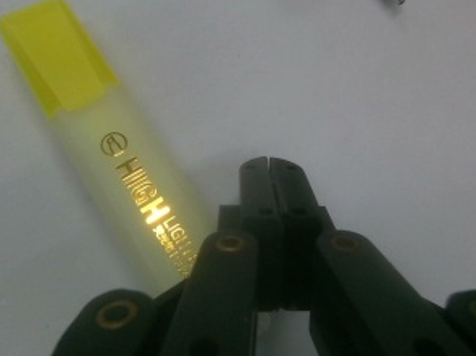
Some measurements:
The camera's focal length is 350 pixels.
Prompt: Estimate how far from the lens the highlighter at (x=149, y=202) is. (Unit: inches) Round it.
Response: 4 inches or so.

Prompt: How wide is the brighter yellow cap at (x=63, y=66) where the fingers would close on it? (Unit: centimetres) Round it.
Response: Looks like 2 centimetres.

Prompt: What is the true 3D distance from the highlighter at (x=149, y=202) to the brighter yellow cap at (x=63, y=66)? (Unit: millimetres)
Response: About 49 millimetres, straight-line.

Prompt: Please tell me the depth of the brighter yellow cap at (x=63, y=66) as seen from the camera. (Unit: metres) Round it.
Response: About 0.11 metres.

